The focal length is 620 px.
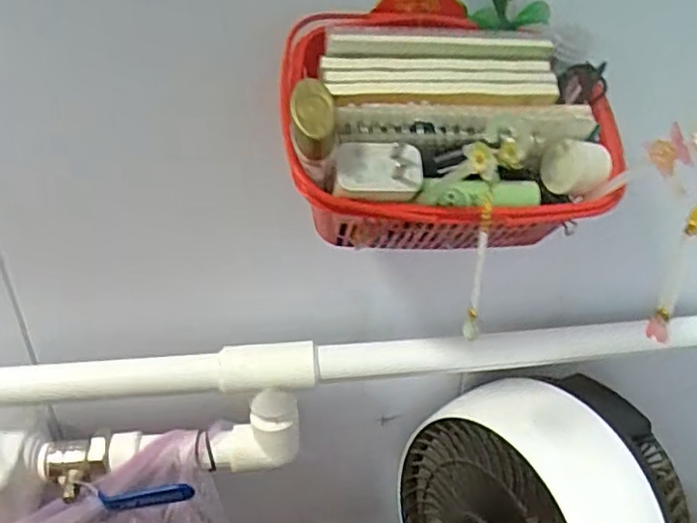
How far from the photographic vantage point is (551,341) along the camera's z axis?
55.8 centimetres

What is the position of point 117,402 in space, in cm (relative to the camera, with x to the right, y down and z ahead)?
(-19.2, 11.8, 53.0)

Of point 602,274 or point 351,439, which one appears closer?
point 602,274

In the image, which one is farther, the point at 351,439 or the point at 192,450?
the point at 351,439

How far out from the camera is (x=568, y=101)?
0.401 meters

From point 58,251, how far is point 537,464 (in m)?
0.465

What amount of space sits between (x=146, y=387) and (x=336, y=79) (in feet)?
0.994

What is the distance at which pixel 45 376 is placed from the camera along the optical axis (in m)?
0.520

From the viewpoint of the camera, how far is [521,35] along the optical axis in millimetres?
403

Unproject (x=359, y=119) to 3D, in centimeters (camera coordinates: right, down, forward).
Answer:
(0.7, -8.4, 36.7)

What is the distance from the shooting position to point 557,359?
1.835 ft

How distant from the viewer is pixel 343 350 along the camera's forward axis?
543 millimetres

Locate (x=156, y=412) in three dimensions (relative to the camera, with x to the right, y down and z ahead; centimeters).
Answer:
(-16.5, 13.0, 54.7)

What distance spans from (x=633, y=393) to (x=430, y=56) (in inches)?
17.89

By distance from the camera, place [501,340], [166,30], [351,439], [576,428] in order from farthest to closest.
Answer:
[351,439] → [501,340] → [576,428] → [166,30]

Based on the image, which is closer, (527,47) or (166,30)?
(166,30)

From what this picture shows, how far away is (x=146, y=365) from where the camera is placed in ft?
1.754

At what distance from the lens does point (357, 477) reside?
712 mm

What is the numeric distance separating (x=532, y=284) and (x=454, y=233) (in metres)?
0.186

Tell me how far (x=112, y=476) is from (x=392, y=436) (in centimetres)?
29.7

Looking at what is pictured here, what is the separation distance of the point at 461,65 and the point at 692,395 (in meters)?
0.498

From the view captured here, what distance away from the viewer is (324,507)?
2.391 feet

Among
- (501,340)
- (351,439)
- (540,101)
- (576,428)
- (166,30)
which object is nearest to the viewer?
(166,30)
